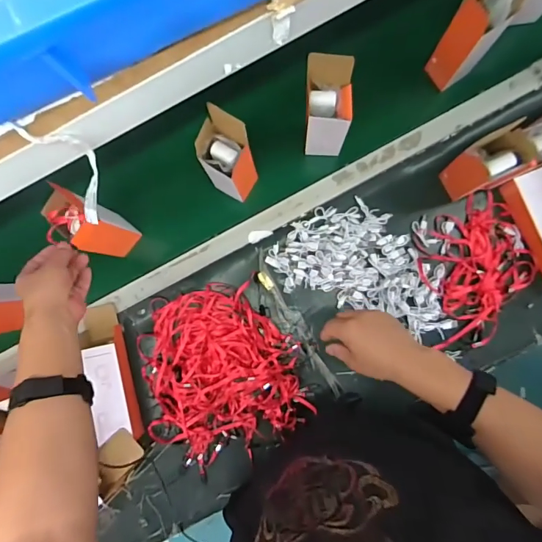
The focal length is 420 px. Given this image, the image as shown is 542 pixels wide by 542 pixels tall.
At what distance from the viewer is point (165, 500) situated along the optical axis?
760mm

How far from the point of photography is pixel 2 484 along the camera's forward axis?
1.277ft

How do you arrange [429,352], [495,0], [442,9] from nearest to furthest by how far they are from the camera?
[429,352] < [495,0] < [442,9]

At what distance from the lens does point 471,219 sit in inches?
30.10

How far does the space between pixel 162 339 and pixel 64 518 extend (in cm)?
39.6

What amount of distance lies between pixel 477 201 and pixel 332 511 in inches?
24.92

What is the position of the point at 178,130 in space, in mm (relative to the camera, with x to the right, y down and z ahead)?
(-179, -271, 801)

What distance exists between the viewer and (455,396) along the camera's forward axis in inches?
18.55

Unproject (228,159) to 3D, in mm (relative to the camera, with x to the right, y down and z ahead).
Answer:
(-64, -165, 617)

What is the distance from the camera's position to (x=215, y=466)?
2.528 ft

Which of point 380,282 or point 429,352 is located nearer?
point 429,352

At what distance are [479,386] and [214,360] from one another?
0.424m

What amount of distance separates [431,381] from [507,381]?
4.035 feet

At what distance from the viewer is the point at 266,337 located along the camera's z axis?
0.761 metres

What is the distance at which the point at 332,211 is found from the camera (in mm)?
760

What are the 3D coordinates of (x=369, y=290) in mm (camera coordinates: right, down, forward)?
(179, 35, 752)

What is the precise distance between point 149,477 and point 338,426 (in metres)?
0.361

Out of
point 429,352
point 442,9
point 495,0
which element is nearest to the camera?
point 429,352

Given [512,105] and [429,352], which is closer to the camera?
[429,352]

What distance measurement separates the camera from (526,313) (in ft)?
2.421

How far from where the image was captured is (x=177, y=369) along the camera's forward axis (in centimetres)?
75.3

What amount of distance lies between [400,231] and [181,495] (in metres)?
0.630
